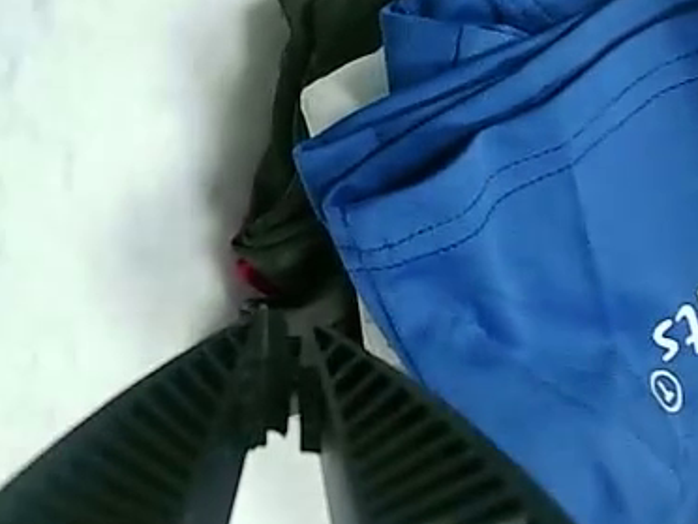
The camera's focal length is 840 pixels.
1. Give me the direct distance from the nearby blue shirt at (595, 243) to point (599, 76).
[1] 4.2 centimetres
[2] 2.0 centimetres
[1] 4.2 centimetres
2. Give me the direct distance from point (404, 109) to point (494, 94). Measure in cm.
2.2 centimetres.
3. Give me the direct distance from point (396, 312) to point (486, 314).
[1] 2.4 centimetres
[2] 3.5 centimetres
[1] 2.4 centimetres
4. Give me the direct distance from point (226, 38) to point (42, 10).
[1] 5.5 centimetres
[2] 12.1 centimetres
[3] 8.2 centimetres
[1] 5.5 centimetres
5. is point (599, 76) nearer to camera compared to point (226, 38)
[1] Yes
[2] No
[1] Yes
